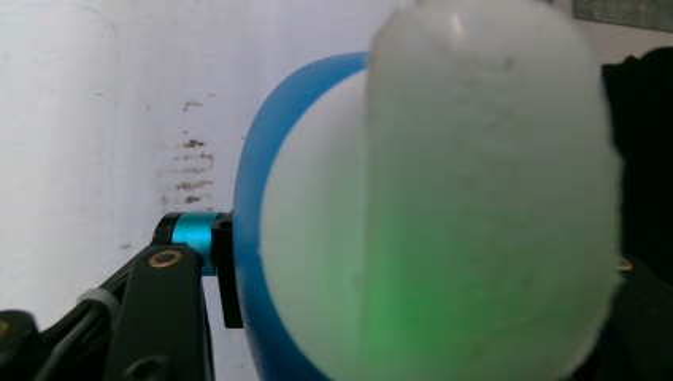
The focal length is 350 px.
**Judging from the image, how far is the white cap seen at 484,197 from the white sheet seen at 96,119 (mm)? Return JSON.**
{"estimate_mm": 307}

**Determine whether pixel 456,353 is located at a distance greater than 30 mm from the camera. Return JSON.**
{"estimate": true}

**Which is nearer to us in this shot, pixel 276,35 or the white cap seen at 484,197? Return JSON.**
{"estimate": "white cap seen at 484,197"}

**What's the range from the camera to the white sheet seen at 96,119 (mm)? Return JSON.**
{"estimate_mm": 273}

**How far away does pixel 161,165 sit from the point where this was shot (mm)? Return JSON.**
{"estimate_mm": 274}

